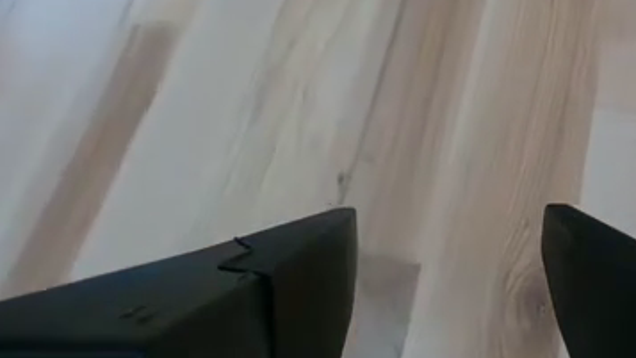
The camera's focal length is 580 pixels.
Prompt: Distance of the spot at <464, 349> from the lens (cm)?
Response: 16.8cm.

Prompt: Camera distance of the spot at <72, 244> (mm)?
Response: 239mm.

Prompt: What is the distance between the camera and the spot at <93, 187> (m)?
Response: 0.247m.

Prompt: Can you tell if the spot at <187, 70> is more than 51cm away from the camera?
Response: Nope.

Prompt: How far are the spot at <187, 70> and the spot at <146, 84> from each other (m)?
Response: 0.020m.

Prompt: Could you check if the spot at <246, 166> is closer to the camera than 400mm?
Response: Yep.

